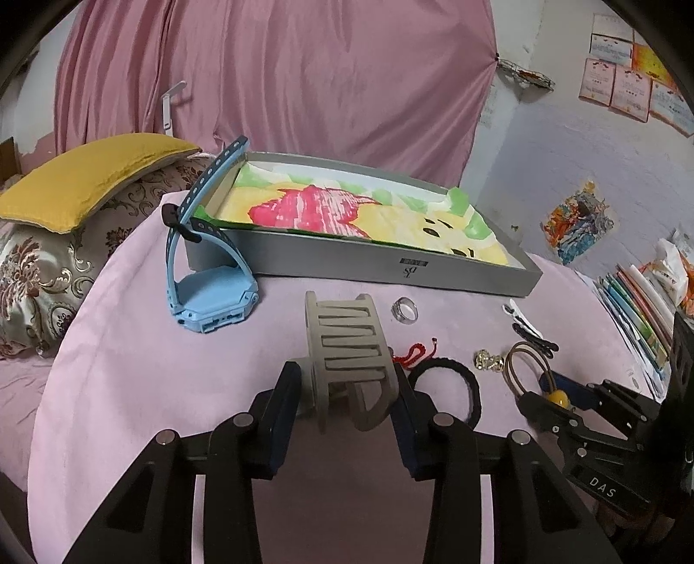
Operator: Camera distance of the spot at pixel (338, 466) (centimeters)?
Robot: 10.7 centimeters, roughly.
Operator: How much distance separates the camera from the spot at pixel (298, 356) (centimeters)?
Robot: 14.6 centimeters or so.
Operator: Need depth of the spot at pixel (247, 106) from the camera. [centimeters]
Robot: Its depth is about 92.6 centimeters.
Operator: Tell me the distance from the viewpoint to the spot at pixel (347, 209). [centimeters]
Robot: 29.3 centimeters.
